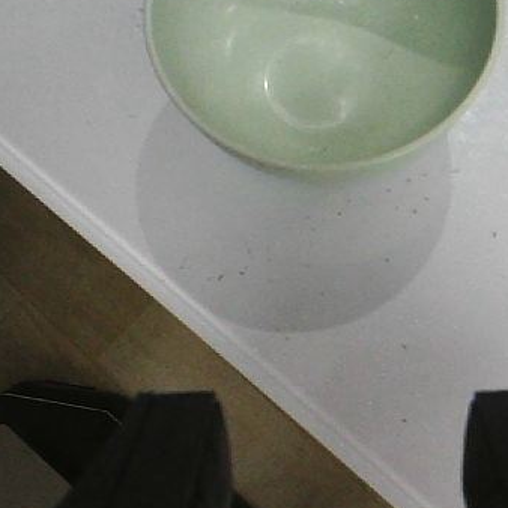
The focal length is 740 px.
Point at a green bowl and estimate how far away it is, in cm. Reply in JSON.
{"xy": [322, 33], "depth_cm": 33.3}
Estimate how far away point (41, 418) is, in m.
0.977
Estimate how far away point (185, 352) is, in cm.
117.6
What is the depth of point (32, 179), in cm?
32.8
